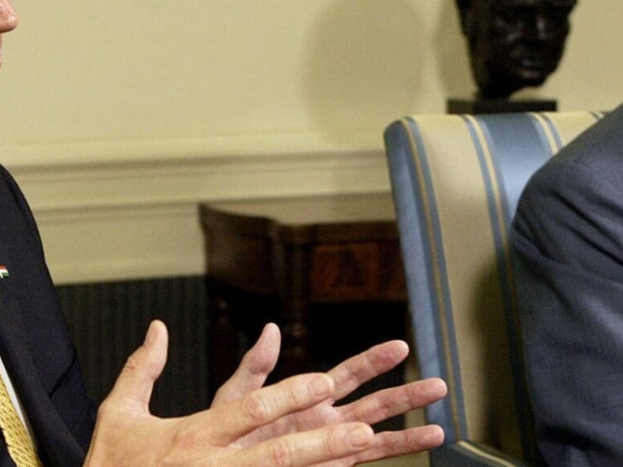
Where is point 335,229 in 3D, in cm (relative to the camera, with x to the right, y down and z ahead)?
(5, -1, 313)

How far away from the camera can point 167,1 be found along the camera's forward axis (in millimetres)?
3708

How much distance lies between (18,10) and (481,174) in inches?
63.2

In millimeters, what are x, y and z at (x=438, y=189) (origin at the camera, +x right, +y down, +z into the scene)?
(198, -69, 2369)

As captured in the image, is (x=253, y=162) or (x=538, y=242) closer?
(x=538, y=242)

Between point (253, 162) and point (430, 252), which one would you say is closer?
point (430, 252)

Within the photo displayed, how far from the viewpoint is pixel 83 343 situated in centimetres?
363

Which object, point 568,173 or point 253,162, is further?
point 253,162

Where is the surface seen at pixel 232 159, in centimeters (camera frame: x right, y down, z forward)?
(-19, -18, 376)

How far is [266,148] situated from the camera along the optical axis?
12.4ft

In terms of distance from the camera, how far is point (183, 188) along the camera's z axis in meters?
3.74

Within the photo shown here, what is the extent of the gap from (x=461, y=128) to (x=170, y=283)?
145 centimetres

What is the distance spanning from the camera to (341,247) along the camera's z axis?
10.3ft

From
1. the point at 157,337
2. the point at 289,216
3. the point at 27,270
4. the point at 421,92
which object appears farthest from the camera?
the point at 421,92

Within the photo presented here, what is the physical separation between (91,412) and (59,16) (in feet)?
6.49

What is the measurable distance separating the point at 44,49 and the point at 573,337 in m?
1.98

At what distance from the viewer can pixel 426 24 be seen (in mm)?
3889

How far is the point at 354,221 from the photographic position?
3.16m

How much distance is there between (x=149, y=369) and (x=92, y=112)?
2392 millimetres

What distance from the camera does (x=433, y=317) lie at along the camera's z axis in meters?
2.35

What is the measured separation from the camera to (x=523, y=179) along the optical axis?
2426 mm

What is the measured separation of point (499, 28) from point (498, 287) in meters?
1.03

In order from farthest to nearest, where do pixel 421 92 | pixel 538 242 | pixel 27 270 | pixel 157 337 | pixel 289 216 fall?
pixel 421 92 > pixel 289 216 > pixel 538 242 > pixel 27 270 > pixel 157 337
